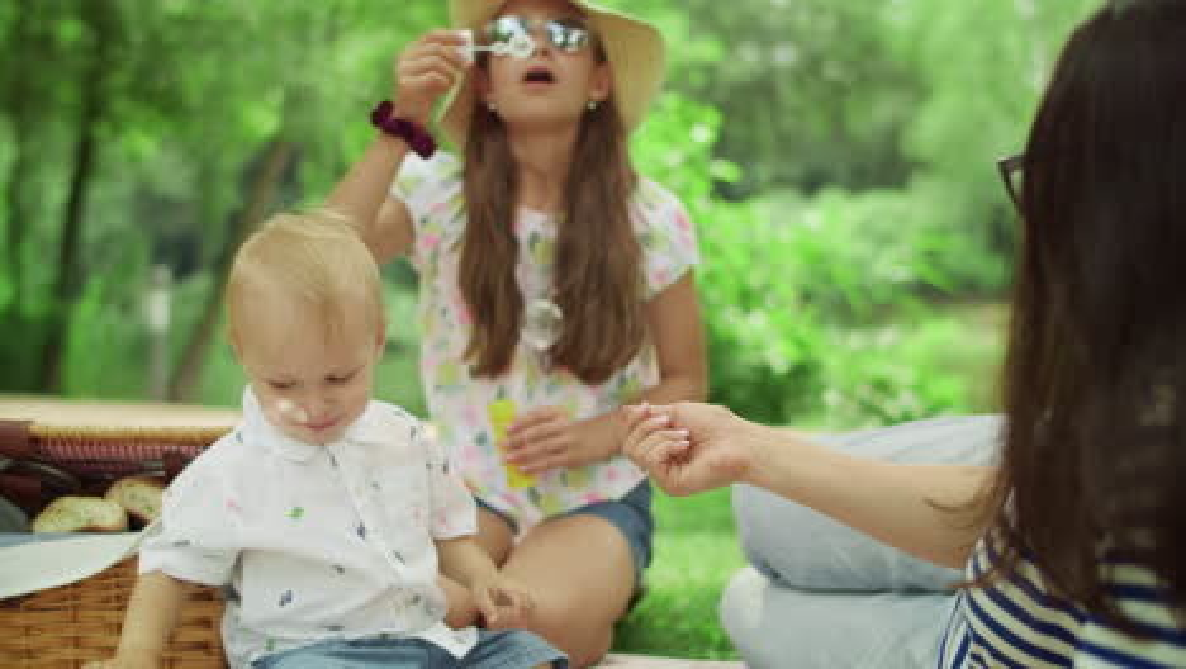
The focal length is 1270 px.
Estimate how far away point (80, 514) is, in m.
2.068
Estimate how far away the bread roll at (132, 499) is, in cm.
211.5
